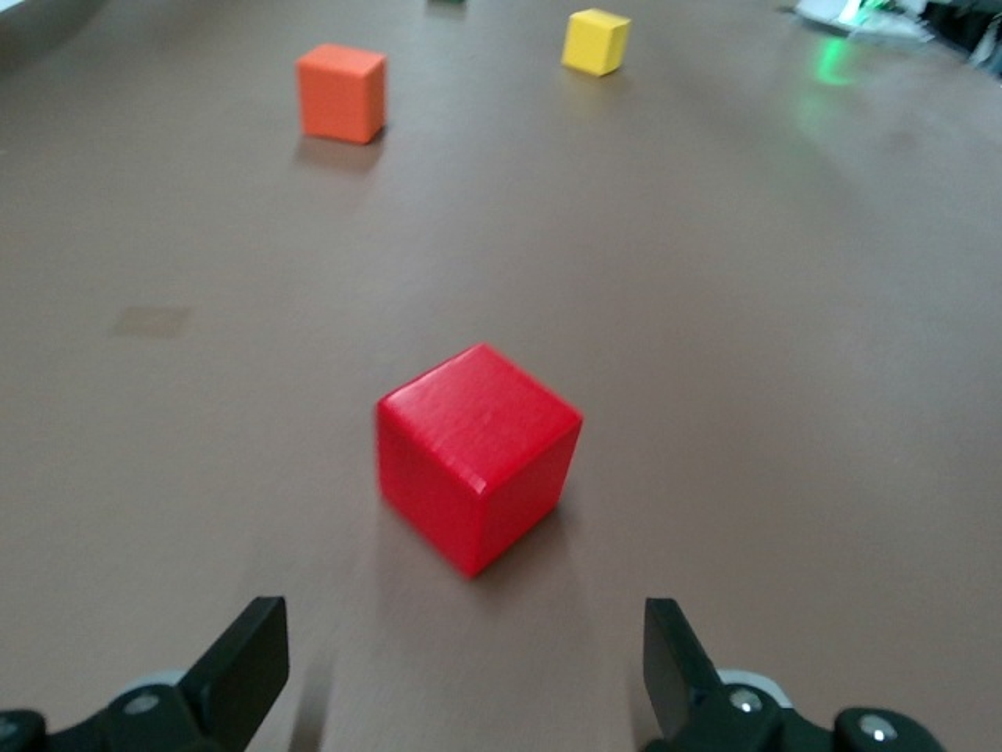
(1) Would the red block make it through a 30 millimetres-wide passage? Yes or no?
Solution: No.
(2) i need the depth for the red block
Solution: Roughly 180 millimetres.
